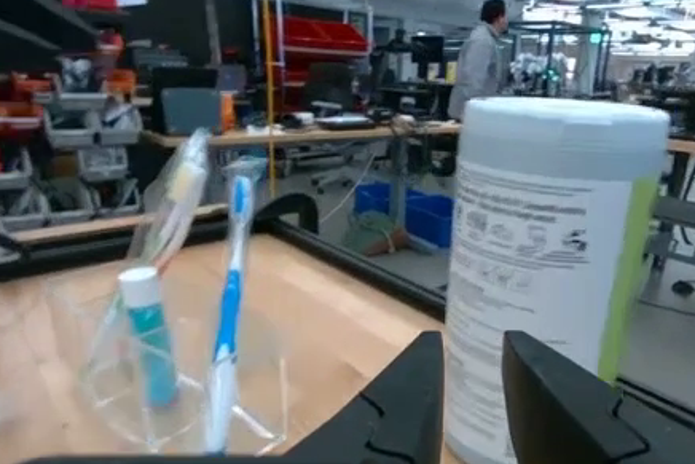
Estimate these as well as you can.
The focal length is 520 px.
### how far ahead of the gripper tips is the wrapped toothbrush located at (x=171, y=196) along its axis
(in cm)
22.8 centimetres

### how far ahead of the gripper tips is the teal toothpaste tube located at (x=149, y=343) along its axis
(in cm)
19.2 centimetres

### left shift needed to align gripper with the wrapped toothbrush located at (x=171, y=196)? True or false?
True

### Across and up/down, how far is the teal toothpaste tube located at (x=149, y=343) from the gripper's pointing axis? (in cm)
Left 18.4 centimetres; down 10.8 centimetres

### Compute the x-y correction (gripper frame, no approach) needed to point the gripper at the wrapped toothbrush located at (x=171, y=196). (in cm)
Left 17.2 centimetres; down 2.1 centimetres

